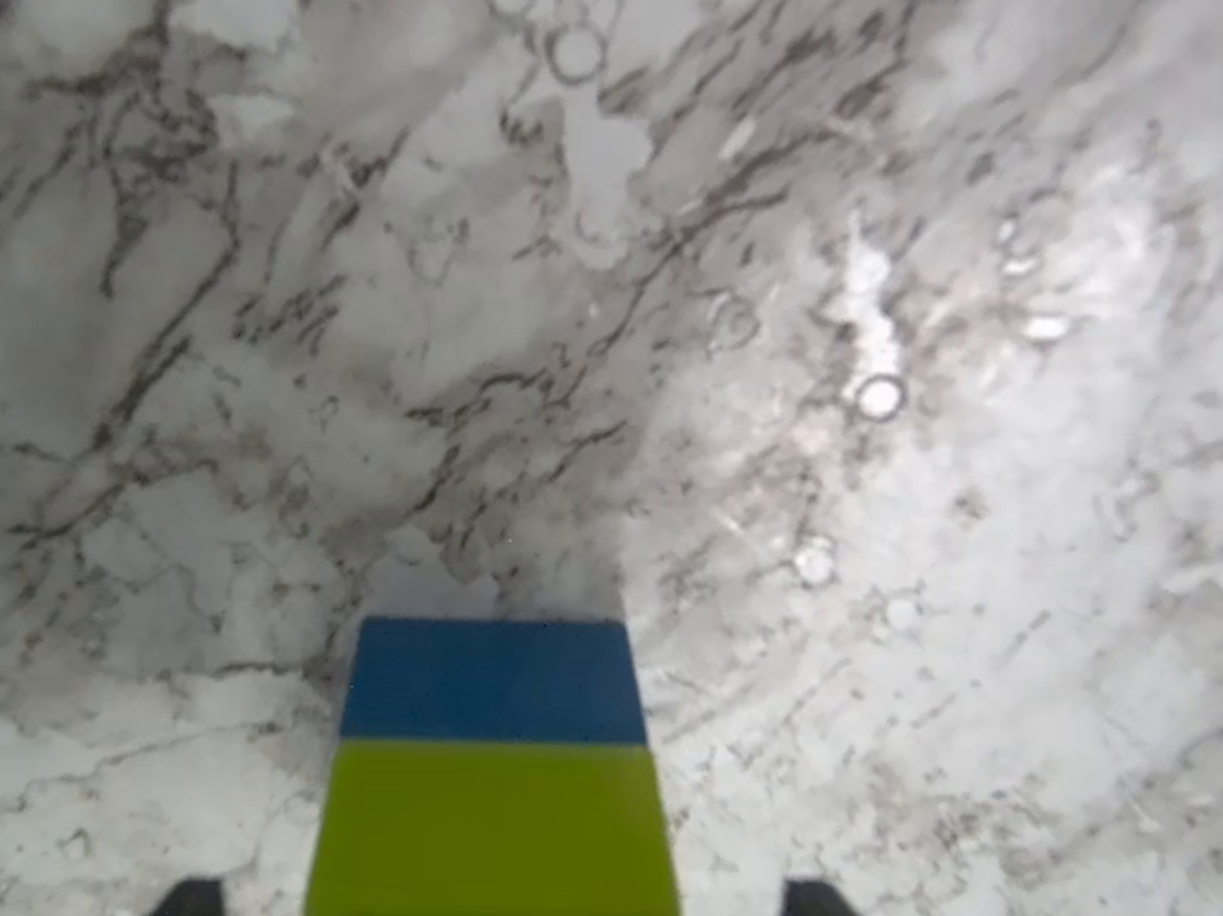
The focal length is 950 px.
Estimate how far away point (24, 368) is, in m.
0.098
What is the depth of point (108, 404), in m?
0.100
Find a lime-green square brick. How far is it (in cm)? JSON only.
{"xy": [497, 899], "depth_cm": 7.8}
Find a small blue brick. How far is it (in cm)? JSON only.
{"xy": [449, 680], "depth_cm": 10.1}
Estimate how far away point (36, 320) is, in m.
0.097
